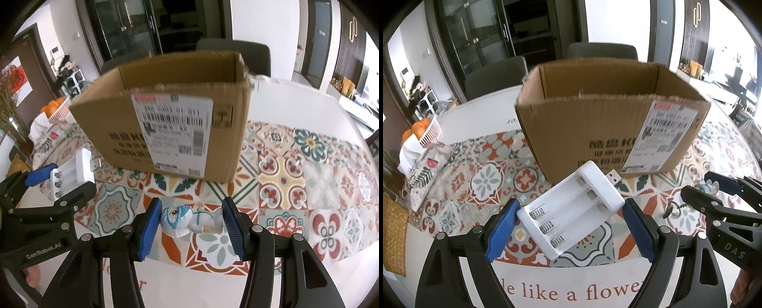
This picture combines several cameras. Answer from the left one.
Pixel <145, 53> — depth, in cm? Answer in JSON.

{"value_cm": 51.3}

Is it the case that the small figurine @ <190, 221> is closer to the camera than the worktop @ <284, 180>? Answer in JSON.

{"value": true}

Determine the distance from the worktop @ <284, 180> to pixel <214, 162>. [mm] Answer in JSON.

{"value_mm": 135}

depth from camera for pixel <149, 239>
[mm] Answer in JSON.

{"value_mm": 78}

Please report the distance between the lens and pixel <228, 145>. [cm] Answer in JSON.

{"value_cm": 14.8}

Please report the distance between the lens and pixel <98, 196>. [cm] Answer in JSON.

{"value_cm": 23.4}

